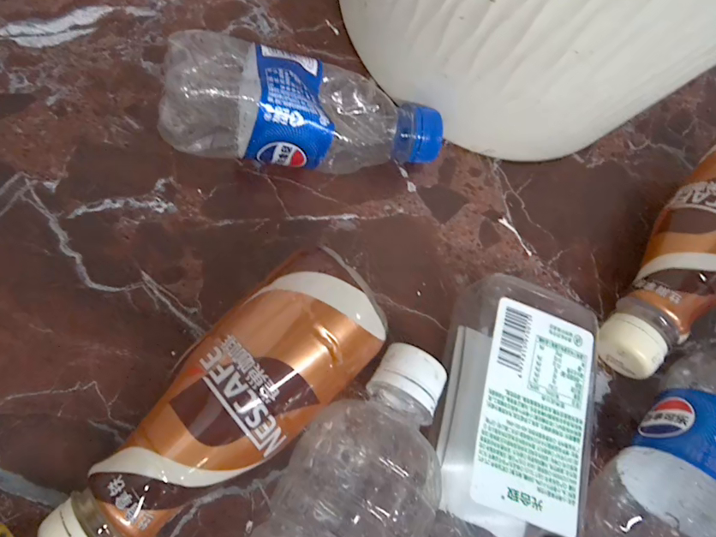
distance camera the spot at pixel (547, 522)
Answer in a sentence.
Answer: I'd say 27.5 cm.
distance camera the spot at pixel (551, 192)
Answer in a sentence.
Answer: I'd say 38.9 cm.
distance camera the spot at pixel (637, 388)
Answer in a sentence.
Answer: I'd say 36.6 cm.
distance camera the spot at pixel (256, 126)
Answer in a sentence.
Answer: I'd say 28.2 cm.
distance camera the spot at pixel (523, 93)
Answer in a sentence.
Answer: I'd say 31.7 cm.
distance camera the spot at pixel (354, 444)
Answer in a sentence.
Answer: I'd say 24.2 cm.
How far is the spot at pixel (41, 325) from where the picture was taken? Tell me briefly.
Answer: Close to 26.1 cm.
